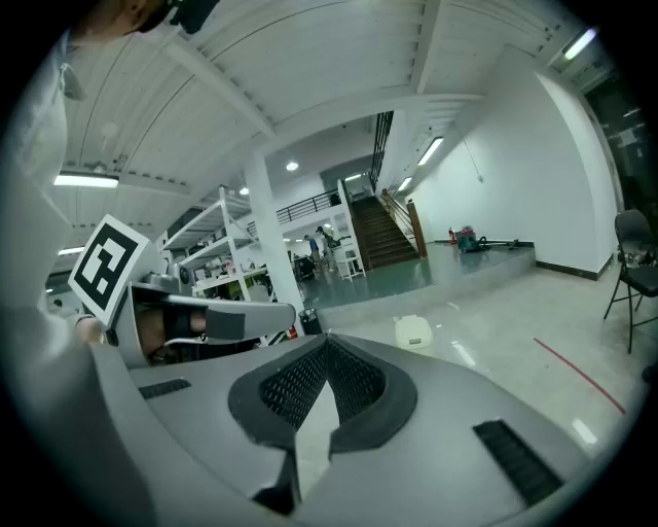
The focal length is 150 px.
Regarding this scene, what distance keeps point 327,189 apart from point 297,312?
279.00 inches

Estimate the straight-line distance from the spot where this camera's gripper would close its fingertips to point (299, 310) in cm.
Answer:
198.7

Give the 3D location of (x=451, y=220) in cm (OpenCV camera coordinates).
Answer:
(314.7, -103.6, 334.4)

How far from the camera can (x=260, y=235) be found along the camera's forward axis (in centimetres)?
180.6

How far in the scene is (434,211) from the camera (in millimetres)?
4107

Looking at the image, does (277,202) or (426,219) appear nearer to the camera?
(426,219)

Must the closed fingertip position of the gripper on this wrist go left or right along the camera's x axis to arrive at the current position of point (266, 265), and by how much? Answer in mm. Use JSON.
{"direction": "left", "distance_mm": 769}

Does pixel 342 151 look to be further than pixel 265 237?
Yes

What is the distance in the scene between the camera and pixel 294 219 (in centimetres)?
753.5

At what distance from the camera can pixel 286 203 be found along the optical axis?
7.775 meters

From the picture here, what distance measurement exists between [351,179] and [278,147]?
6.858 meters

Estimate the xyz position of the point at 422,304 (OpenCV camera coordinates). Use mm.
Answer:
(1094, 515, 1655)

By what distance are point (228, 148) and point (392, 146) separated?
317.8cm

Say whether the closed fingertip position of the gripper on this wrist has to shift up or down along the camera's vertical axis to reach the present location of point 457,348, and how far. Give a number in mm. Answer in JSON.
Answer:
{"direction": "down", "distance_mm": 627}

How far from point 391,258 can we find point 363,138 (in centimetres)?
608.0

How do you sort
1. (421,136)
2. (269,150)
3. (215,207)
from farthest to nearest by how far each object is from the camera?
(421,136)
(269,150)
(215,207)

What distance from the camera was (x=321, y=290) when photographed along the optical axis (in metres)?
2.947

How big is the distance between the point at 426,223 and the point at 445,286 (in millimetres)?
4153

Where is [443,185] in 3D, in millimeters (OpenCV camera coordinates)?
(2905, -1921, 3222)

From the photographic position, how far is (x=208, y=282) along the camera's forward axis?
66.29 inches

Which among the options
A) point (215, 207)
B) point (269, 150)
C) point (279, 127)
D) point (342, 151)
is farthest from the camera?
point (342, 151)

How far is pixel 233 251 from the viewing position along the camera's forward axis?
1408 mm

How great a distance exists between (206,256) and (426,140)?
183.18 inches

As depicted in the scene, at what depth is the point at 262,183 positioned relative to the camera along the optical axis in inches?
72.10

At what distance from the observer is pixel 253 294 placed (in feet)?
5.333

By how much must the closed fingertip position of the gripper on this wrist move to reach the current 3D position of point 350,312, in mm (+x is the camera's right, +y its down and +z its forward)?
(255, 584, 1748)
